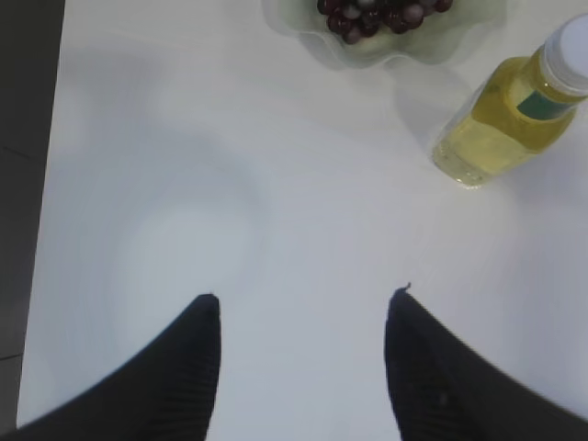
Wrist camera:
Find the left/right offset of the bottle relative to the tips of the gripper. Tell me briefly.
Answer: The off-center distance of the bottle from the gripper centerline is 13.9cm right.
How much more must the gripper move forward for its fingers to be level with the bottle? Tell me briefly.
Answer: Along the gripper's pointing direction, the bottle lies ahead of the fingertips by 18.9cm.
